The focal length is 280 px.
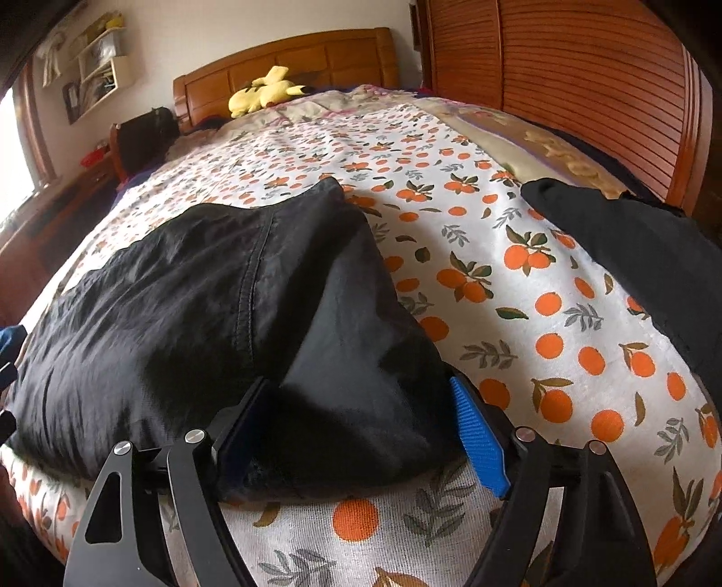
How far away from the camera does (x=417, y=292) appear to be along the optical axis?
200 mm

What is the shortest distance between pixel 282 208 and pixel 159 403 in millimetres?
216

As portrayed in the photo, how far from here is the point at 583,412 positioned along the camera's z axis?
10.2cm

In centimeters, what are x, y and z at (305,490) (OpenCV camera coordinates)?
(-2.2, 7.4, 9.1)

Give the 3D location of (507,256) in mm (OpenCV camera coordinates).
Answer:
(123, -42, 207)

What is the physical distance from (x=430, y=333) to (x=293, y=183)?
346 millimetres

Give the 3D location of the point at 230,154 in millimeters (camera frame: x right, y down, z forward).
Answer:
(-406, -472, 697)

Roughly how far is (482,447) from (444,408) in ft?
0.10

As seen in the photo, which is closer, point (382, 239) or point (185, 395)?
point (185, 395)

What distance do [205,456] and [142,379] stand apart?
71 mm

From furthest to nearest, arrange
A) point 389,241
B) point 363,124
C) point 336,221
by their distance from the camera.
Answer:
1. point 363,124
2. point 389,241
3. point 336,221

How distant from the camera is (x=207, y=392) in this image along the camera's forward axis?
10.9 centimetres

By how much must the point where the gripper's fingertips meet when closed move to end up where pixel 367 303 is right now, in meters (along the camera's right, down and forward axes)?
(0.002, -0.038, 0.005)

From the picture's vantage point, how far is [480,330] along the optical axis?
0.543 feet

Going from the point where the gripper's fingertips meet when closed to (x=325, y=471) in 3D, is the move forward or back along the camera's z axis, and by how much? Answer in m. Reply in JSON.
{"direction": "back", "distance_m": 0.037}

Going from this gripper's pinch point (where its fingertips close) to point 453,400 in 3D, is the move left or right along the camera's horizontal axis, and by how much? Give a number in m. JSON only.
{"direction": "right", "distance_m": 0.037}

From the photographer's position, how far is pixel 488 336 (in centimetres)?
16.1

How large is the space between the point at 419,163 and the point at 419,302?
288mm

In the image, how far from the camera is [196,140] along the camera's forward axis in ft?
3.60

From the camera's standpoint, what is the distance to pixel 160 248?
20.3cm

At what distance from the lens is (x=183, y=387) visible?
10.6cm

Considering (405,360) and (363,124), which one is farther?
(363,124)

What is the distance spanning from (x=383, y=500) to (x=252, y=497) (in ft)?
0.19

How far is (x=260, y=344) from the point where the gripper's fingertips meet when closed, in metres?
0.05

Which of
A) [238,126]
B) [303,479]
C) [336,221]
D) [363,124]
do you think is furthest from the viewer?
[238,126]

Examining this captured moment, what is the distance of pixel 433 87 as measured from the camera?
1.08 metres

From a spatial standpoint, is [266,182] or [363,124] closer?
[266,182]
